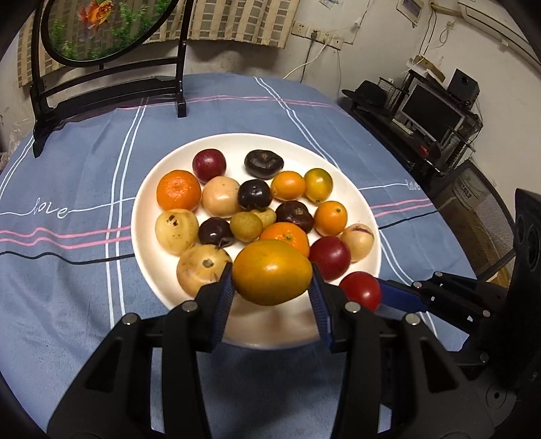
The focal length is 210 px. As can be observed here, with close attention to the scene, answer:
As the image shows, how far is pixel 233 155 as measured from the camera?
0.855 ft

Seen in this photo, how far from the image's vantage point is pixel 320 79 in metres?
1.037

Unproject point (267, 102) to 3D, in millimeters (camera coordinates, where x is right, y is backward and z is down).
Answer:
(-6, -408, -244)

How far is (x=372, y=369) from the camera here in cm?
4.3

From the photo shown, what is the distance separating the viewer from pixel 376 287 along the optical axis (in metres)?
0.112

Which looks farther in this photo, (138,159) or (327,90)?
(327,90)

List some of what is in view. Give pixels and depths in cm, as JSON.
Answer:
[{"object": "monitor", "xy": [429, 117], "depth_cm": 95.0}, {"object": "red tomato", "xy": [360, 290], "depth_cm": 11.1}, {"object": "white plate", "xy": [352, 199], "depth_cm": 24.8}, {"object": "yellow-orange fruit", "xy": [272, 272], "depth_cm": 9.4}]

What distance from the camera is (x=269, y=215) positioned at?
0.640ft

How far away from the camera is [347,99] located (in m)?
1.157

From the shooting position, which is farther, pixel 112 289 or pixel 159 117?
pixel 159 117

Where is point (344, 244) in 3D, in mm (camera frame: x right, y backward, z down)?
(66, -174, 27)

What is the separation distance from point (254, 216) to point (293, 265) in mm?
84

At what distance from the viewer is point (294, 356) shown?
0.143 m

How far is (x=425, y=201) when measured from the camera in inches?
13.33

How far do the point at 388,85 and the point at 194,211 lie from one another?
1.471 metres

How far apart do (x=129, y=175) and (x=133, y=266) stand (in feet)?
0.419

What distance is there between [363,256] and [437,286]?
9.0cm

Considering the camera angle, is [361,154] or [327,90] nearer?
[361,154]
